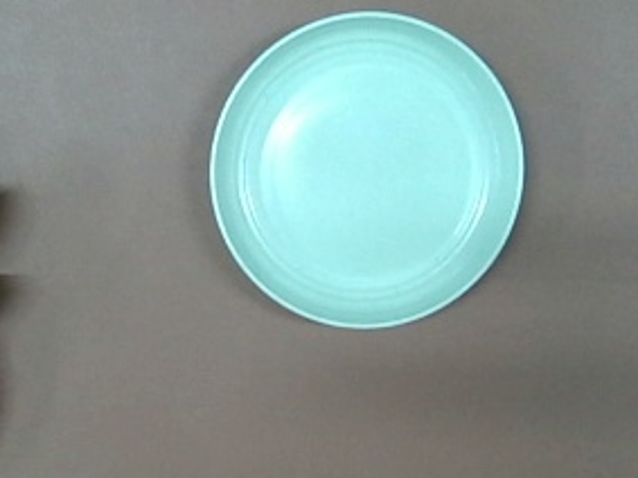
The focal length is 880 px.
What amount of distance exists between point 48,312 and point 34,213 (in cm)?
6.8

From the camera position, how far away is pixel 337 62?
0.57 m

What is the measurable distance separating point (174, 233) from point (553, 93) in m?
0.26

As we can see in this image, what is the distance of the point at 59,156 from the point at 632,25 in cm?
38.0

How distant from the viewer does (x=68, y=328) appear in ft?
1.95

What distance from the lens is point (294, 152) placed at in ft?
1.89

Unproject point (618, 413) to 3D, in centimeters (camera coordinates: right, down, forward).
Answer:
(20.9, 12.2, 61.0)

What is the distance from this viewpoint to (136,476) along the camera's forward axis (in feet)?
1.99

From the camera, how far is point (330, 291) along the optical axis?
582mm

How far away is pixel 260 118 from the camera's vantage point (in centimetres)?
56.7

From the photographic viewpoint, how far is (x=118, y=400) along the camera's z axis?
1.969 ft

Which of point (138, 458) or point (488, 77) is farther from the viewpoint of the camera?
point (138, 458)

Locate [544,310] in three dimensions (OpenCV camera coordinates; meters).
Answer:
(0.153, 0.049, 0.600)

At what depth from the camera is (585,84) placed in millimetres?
584

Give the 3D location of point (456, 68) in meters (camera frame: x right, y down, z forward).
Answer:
(0.085, -0.106, 0.563)

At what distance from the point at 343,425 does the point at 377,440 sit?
0.03 meters

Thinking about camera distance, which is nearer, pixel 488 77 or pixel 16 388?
pixel 488 77

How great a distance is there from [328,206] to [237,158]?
0.218 ft

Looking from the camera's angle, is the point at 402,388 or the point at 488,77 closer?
the point at 488,77

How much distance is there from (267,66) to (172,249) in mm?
136

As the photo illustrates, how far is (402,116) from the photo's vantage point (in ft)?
1.89
